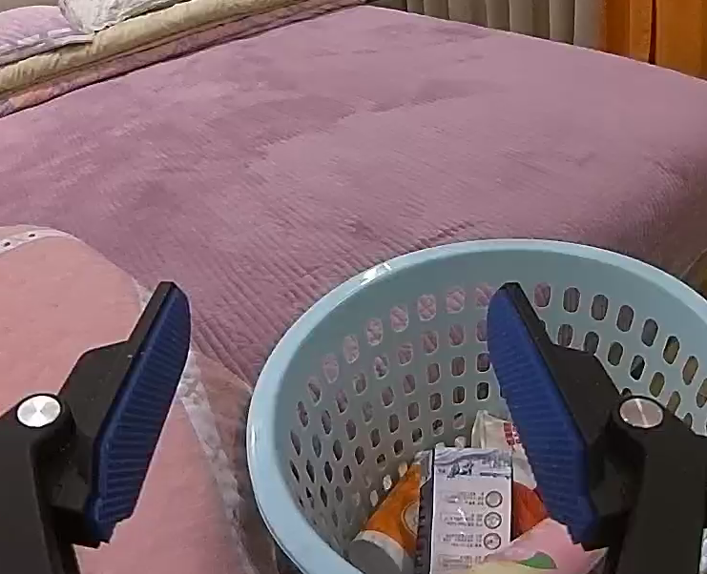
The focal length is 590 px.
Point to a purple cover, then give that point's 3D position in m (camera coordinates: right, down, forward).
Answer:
(344, 146), at (-0.014, -0.224, 0.922)

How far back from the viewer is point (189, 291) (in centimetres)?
66.7

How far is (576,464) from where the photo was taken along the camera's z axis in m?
0.08

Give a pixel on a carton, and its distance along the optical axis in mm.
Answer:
(468, 516), 344 mm

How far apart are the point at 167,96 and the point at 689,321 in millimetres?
1228

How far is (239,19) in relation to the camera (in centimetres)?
163.8

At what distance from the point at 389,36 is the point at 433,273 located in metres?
1.26

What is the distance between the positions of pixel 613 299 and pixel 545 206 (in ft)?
1.28

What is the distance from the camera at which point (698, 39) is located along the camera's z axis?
55.23 inches

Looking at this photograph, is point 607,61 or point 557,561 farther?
point 607,61

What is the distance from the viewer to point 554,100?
39.03 inches

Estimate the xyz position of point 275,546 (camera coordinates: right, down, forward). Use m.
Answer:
(-0.039, 0.139, 0.287)

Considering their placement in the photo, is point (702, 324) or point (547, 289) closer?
point (702, 324)

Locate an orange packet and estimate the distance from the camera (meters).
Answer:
(391, 516), 0.381 meters

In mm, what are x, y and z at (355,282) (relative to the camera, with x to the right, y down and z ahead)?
(1, -3, 369)

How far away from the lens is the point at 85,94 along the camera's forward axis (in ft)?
4.49

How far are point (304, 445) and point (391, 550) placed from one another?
0.328ft

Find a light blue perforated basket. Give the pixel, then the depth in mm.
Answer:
(334, 449), 373 mm

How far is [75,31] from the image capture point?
1.42 m

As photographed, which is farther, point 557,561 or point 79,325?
point 79,325

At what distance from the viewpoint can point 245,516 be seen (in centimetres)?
26.0
